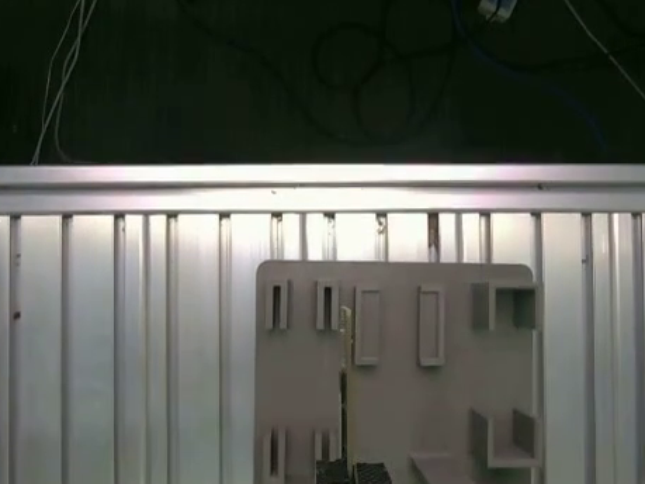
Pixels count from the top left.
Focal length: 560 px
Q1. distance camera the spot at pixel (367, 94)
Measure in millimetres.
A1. The camera is 1280 millimetres from the spot at pixel (367, 94).

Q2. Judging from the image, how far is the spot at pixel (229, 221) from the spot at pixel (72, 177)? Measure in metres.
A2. I'd say 0.123 metres.

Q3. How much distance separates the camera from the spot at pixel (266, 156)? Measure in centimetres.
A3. Somewhere near 126.1 centimetres.

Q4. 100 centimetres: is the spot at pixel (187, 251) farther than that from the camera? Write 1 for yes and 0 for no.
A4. 0

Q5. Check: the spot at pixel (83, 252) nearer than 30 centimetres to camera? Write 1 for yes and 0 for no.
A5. 0

